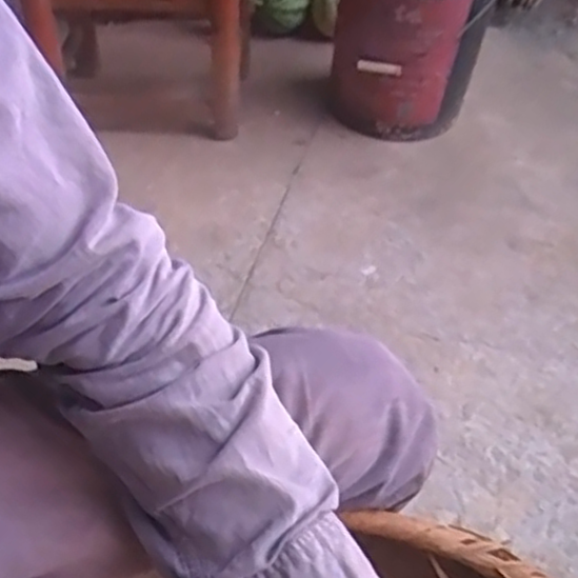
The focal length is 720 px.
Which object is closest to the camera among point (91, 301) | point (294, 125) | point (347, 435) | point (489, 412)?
point (91, 301)

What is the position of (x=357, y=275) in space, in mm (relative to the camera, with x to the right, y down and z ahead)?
(108, -15, 1199)

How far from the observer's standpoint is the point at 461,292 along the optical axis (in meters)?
1.176

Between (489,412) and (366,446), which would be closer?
(366,446)

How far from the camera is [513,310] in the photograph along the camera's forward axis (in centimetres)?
115.0

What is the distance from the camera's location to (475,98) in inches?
62.87

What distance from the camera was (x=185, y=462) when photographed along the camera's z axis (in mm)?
326

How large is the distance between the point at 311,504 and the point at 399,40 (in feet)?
3.876

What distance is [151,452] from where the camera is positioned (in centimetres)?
32.9

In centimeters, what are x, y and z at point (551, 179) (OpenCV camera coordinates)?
(47.6, -18.8, 141.3)

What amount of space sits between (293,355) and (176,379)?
0.093 m

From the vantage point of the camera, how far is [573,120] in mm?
1596

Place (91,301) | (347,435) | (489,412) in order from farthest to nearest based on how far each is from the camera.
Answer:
1. (489,412)
2. (347,435)
3. (91,301)

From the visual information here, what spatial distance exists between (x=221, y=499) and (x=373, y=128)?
4.085 ft

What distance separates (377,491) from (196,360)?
0.490 ft

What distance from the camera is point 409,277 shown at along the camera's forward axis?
120.4cm

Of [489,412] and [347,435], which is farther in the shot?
[489,412]

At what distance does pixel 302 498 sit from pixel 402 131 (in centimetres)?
124.2

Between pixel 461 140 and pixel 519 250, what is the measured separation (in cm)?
33.5

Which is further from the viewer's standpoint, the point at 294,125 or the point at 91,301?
the point at 294,125

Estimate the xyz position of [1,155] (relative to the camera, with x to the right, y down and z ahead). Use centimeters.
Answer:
(-11.3, -5.1, 28.4)

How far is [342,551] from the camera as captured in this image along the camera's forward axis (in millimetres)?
320

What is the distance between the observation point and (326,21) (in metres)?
1.722
